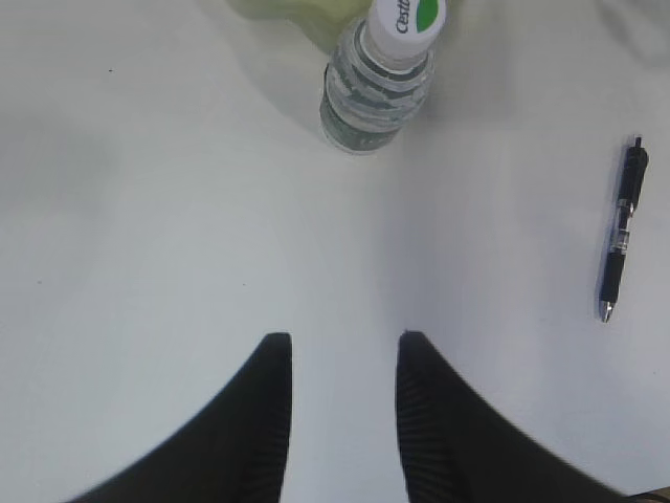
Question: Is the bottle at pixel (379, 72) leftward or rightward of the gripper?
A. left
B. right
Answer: B

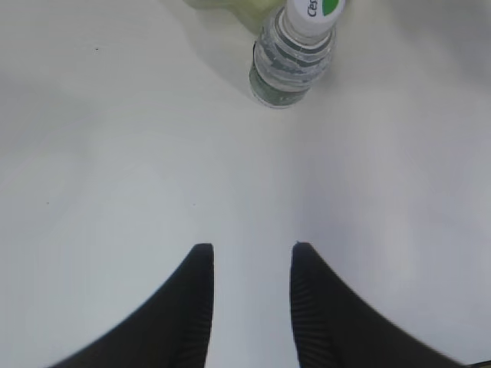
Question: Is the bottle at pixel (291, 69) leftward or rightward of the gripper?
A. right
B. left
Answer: A

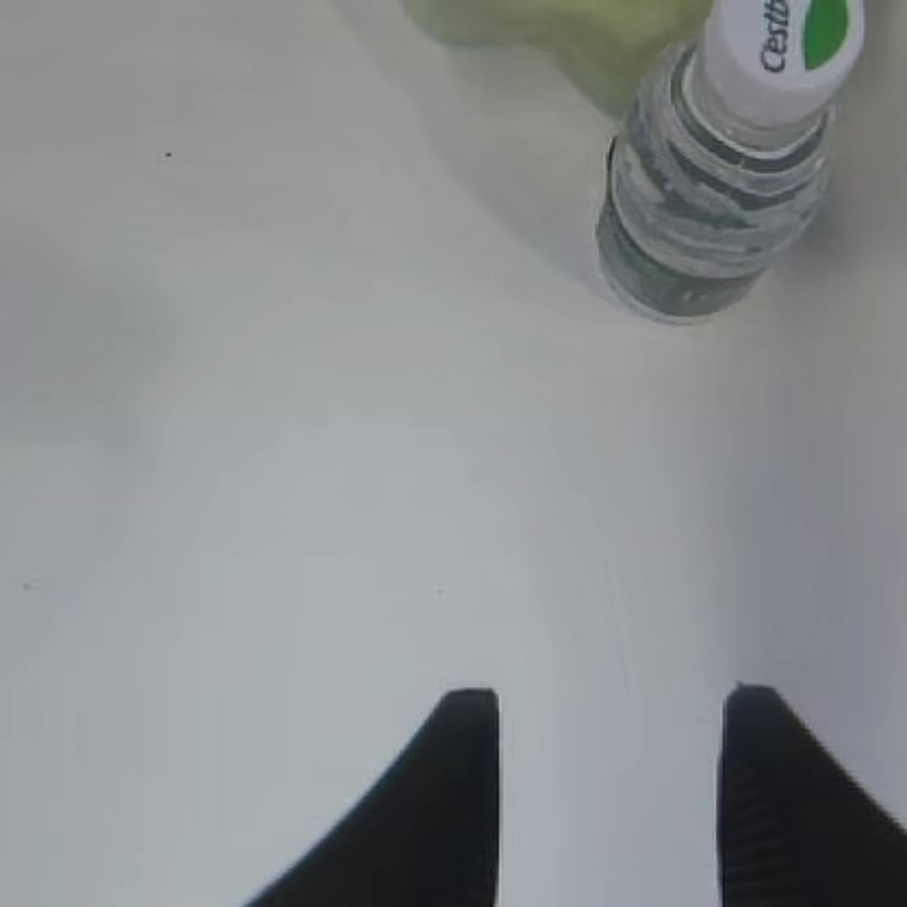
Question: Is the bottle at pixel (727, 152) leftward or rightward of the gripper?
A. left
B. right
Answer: B

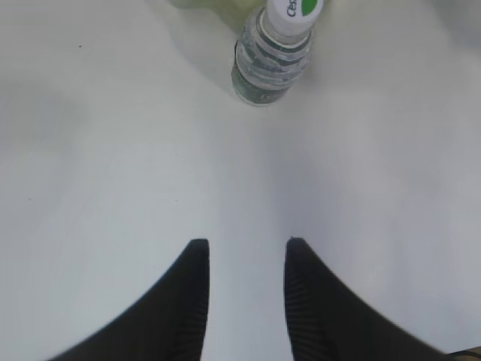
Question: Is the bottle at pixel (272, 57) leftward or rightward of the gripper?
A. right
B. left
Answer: A

